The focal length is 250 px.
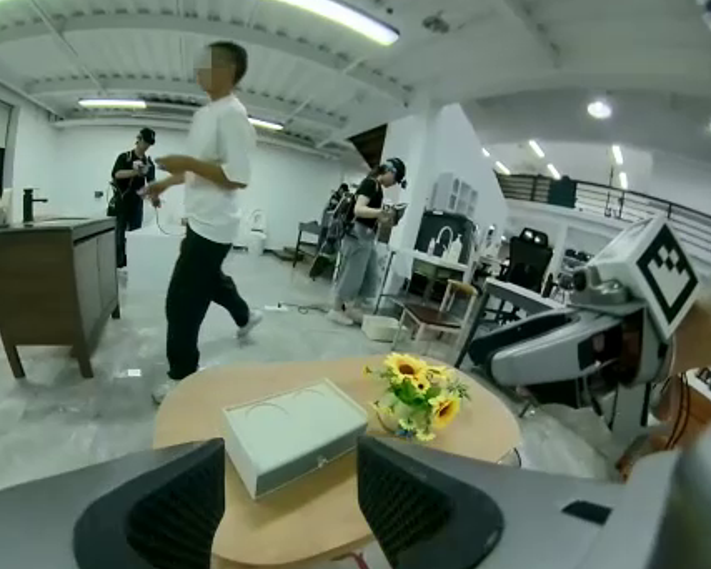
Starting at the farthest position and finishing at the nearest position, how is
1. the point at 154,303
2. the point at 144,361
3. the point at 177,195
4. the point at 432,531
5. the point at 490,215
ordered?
the point at 490,215 → the point at 177,195 → the point at 154,303 → the point at 144,361 → the point at 432,531

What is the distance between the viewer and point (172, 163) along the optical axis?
28.12 inches

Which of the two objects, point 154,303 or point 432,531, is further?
point 154,303

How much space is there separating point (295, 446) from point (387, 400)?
245 mm

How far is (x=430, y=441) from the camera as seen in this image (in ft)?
1.702

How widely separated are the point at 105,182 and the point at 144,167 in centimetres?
257.1

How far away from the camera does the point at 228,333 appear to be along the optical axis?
161.5 cm

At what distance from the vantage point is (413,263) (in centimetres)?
265.4

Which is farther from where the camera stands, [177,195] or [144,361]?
[177,195]

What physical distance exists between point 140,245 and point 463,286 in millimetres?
2817

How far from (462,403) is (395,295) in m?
2.266

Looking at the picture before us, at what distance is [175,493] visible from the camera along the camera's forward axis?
0.052 metres

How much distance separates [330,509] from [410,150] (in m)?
3.572

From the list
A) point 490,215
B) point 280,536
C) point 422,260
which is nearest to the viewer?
point 280,536

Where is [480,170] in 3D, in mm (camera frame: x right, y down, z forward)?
(2336, -2098, 4487)

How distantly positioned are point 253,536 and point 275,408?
21.4 centimetres

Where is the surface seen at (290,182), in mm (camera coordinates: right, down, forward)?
(-1324, -2259, 5221)

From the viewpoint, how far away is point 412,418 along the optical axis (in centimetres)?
47.8

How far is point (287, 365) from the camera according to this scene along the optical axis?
65.8 centimetres

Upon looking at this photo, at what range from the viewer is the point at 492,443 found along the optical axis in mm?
563

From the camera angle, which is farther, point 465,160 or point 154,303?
point 465,160

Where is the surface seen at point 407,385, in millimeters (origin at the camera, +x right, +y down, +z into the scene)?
(115, 209, 512)

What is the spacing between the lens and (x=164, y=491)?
0.155 ft
